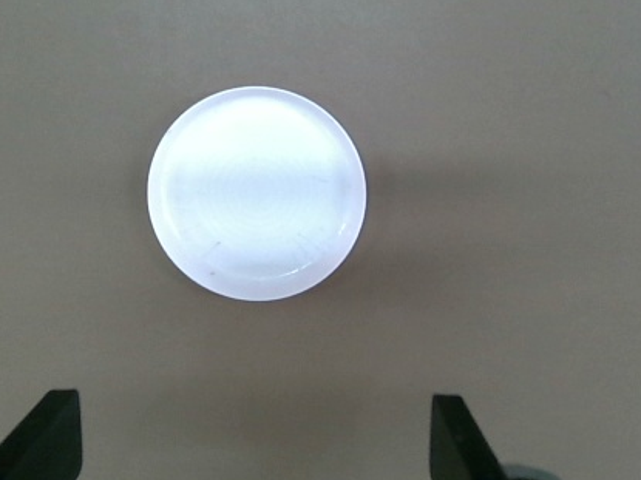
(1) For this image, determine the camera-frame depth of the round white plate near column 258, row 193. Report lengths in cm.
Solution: Depth: 51.2 centimeters.
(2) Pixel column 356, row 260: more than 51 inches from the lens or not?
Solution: no
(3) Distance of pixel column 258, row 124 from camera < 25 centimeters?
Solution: no
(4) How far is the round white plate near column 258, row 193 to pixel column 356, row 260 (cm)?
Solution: 10.5 centimeters
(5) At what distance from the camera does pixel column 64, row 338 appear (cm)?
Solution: The camera is 54.4 centimeters from pixel column 64, row 338.
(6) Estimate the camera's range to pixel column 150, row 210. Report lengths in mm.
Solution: It's about 501 millimeters away.
